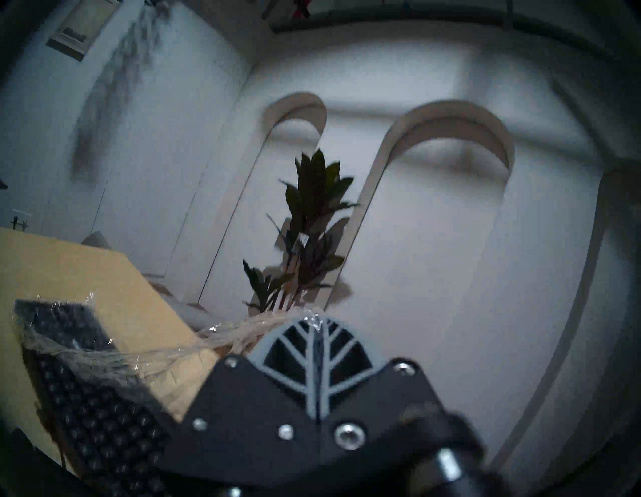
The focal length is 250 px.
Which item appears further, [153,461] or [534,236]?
[534,236]

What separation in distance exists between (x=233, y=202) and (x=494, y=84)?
238.8cm

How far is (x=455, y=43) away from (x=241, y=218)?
236.3 centimetres

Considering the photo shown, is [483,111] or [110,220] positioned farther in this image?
[110,220]

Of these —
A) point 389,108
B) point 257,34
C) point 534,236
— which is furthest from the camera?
point 257,34

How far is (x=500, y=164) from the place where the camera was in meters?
1.42

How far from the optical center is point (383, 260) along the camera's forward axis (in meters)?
1.67

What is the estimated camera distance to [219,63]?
2.18 meters

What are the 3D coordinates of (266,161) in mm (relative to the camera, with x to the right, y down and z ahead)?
(-505, -856, 2417)

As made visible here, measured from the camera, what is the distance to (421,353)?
1419 mm

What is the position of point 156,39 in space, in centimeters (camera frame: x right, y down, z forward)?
(-137.0, -176.8, 164.1)

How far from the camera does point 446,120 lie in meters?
1.64

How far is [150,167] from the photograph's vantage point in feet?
6.83

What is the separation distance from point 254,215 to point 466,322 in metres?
1.93

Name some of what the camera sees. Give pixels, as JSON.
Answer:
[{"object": "pinched film", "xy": [156, 353]}]

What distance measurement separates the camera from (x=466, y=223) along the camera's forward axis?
145.6 centimetres

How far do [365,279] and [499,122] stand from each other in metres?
1.33

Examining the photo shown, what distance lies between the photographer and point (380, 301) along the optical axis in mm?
1615
